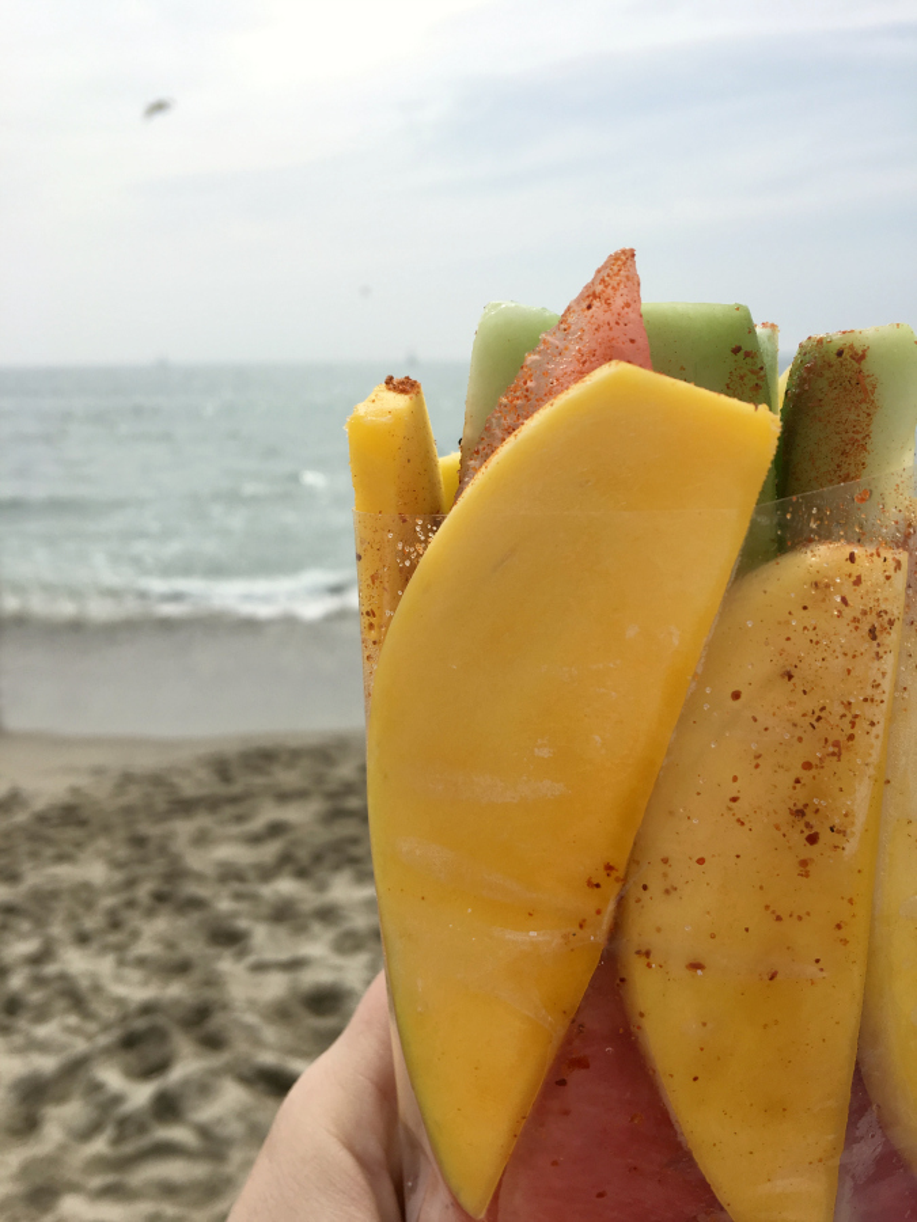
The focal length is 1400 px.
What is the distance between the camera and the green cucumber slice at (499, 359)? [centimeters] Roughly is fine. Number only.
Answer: 20
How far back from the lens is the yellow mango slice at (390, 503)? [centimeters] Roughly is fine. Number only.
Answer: 20
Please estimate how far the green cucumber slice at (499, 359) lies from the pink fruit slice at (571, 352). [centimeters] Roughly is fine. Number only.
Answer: 2
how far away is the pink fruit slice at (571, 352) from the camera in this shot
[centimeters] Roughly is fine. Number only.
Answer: 18
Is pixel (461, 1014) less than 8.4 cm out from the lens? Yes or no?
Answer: No.
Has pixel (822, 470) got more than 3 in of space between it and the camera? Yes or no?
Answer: Yes.
